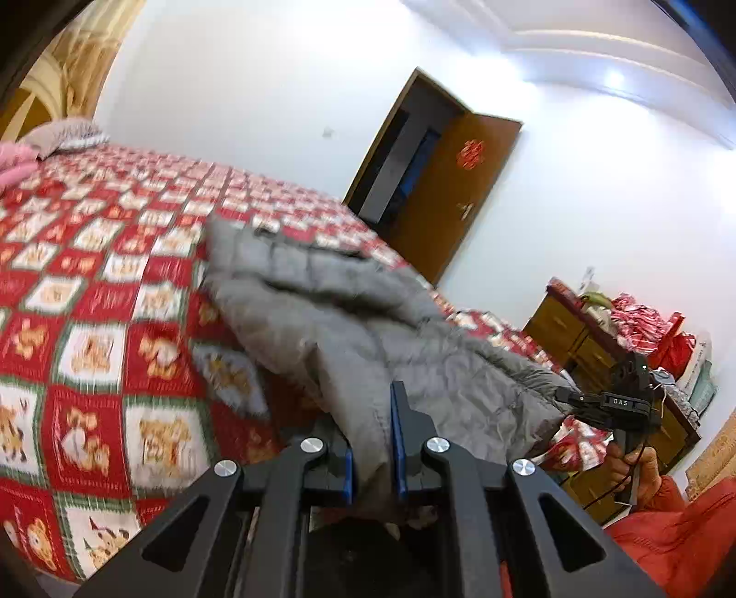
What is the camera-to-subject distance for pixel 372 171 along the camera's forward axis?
3.980m

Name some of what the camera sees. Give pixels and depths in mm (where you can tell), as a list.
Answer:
- bed (83,322)
- brown door (451,193): 2533 mm
- wooden dresser (560,331): 1181 mm
- grey quilted puffer jacket (349,322): 402 mm

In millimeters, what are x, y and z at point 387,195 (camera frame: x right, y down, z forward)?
(267, -2005, 4444)

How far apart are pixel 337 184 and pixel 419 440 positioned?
2.713 m

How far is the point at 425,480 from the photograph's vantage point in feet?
0.226

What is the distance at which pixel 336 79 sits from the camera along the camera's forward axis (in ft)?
5.871

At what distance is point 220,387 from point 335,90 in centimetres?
257.9

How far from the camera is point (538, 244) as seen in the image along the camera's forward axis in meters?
1.829

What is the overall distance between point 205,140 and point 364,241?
6.119 ft

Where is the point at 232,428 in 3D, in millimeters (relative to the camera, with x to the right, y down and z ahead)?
(-117, 96, 204)

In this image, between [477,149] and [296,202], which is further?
[477,149]

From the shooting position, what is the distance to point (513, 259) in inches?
79.23

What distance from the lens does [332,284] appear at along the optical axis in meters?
0.419

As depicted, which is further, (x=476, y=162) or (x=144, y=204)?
(x=476, y=162)

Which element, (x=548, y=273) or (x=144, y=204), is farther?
(x=548, y=273)

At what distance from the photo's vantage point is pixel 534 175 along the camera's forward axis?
1873mm

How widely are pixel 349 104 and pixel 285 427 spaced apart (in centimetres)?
263.6

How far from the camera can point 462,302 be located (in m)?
2.401
